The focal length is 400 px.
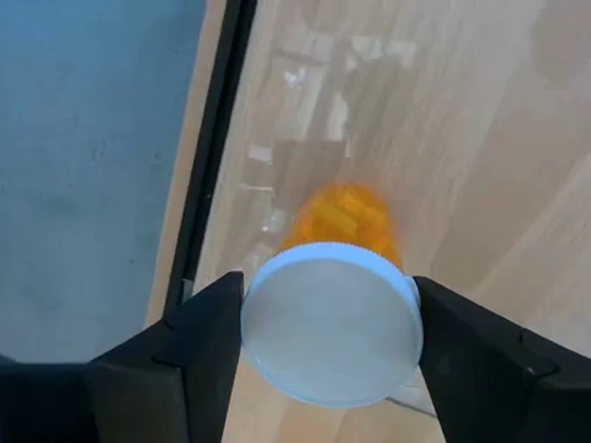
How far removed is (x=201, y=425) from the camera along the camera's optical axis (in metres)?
0.063

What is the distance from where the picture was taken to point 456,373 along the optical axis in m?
0.076

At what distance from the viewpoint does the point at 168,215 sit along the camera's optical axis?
0.207 metres

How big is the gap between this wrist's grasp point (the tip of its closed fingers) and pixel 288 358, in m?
0.020

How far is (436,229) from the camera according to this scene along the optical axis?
157 millimetres

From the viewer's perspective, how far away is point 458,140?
146 millimetres

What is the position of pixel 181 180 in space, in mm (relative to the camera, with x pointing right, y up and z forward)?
(-56, 20, 197)

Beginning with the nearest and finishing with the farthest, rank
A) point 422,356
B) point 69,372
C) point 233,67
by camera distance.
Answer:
point 69,372, point 422,356, point 233,67

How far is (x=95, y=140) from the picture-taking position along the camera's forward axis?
1.167m

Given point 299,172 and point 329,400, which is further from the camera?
point 299,172

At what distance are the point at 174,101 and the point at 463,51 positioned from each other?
105.3cm

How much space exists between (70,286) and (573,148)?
1492 millimetres

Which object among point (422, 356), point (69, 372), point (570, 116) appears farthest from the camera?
point (570, 116)

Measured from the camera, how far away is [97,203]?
48.31 inches

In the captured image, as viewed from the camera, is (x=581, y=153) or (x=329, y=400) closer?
(x=329, y=400)

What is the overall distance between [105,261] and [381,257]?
1.344 m

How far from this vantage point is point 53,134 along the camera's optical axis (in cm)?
119.3

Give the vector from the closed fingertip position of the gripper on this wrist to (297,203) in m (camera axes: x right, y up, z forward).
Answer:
(-0.009, 0.028, 0.057)

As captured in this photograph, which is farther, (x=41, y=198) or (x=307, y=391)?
(x=41, y=198)

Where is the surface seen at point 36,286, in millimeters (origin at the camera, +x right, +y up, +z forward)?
(-900, -224, 1367)

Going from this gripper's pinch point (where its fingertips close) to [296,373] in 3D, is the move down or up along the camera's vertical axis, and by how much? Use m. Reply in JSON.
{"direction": "down", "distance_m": 0.020}

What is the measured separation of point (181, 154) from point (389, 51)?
0.354 ft

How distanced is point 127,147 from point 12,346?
0.950m

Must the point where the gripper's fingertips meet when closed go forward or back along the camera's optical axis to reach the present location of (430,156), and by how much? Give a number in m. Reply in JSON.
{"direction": "forward", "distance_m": 0.041}

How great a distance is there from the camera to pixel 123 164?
116.5 cm

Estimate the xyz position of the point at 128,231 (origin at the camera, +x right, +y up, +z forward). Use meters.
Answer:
(-0.515, -0.032, 1.225)

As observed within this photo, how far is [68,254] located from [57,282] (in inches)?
4.90
